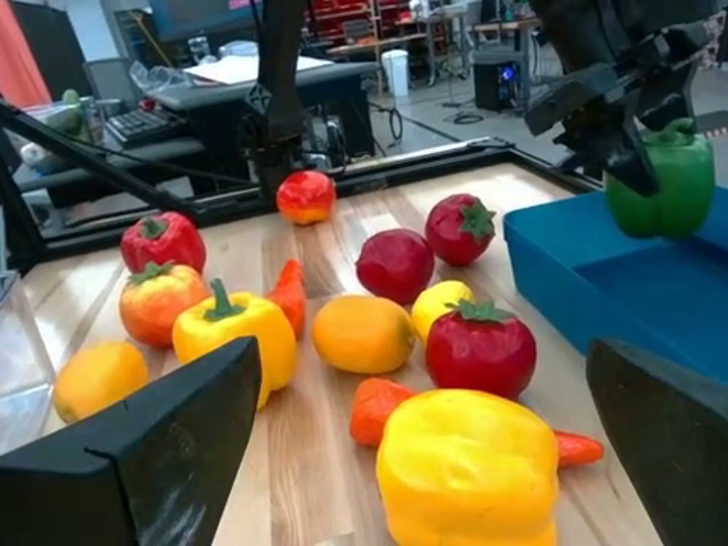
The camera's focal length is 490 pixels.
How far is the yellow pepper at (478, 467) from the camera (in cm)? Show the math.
Real size: about 7.8 cm
Endpoints: (376, 467), (555, 467)
Size in pixels = 555 - 376 = 179 px
Distance = focal length * real size / size in pixels = 490 * 7.8 / 179 = 21.4 cm
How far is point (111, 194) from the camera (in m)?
0.98
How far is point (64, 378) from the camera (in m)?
0.34
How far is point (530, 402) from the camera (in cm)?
31.8
